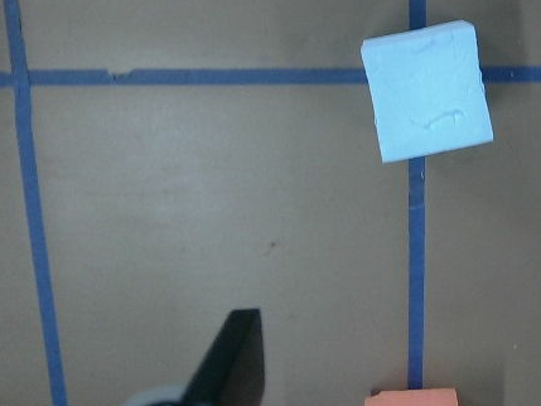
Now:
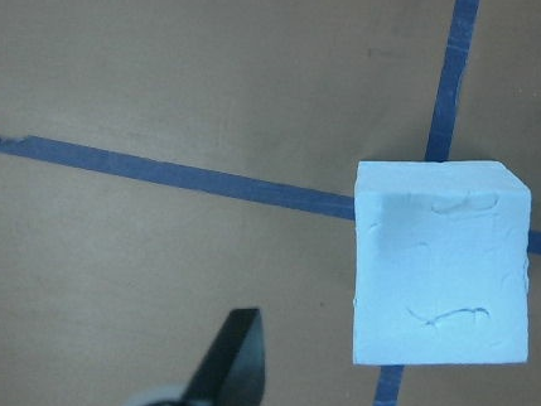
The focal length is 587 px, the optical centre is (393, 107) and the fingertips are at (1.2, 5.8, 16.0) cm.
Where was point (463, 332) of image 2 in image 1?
[449, 128]
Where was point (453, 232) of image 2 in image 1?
[428, 64]
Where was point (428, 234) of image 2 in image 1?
[413, 69]
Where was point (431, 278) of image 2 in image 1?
[421, 96]
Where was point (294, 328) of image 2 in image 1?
[343, 167]
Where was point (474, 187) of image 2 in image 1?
[438, 32]
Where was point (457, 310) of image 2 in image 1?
[442, 115]
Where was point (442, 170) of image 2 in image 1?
[420, 32]
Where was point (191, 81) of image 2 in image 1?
[235, 8]
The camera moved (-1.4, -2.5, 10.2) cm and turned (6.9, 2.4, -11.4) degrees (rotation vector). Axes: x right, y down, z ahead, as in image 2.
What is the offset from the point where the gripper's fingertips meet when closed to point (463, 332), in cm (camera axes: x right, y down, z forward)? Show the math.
Same point in image 1: (449, 128)
Lens distortion: small
With the camera's turn undone = (449, 128) rotated by (-6.9, -2.4, 11.4) degrees = (413, 207)
Shift in y = 207 - 332 = -125 px
Pixels from centre = 207 - 107 = 100 px
Depth = (focal length · move down - pixels from centre · move ahead) / shift = (587 · (-2.5) - 100 · 10.2) / (-125) = (-1467.5 - 1020) / (-125) = -2487.5 / (-125) = 19.9 cm
Right of the camera = (x - centre x) · depth / focal length = (463 - 393) · 19.9 / 587 = 2.4 cm
Down from the camera = (y - centre y) · depth / focal length = (332 - 107) · 19.9 / 587 = 7.6 cm
Offset = (right, down, depth) - fingertips = (2.4, 7.6, 19.9) - (1.2, 5.8, 16.0) = (1.2, 1.8, 3.9) cm
If I closed now, would that point be between the fingertips? no
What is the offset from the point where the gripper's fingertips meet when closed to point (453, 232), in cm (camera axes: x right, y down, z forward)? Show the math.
Same point in image 1: (428, 64)
Lens distortion: small
With the camera's turn undone = (428, 64) rotated by (-6.9, -2.4, 11.4) degrees = (404, 140)
Shift in y = 140 - 232 = -92 px
Pixels from centre = 140 - 107 = 33 px
Depth = (focal length · move down - pixels from centre · move ahead) / shift = (587 · (-2.5) - 33 · 10.2) / (-92) = (-1467.5 - 336.6) / (-92) = -1804.1 / (-92) = 19.6 cm
Right of the camera = (x - centre x) · depth / focal length = (453 - 393) · 19.6 / 587 = 2.0 cm
Down from the camera = (y - centre y) · depth / focal length = (232 - 107) · 19.6 / 587 = 4.2 cm
Offset = (right, down, depth) - fingertips = (2.0, 4.2, 19.6) - (1.2, 5.8, 16.0) = (0.8, -1.6, 3.6) cm
If I closed now, would that point be between the fingertips? no
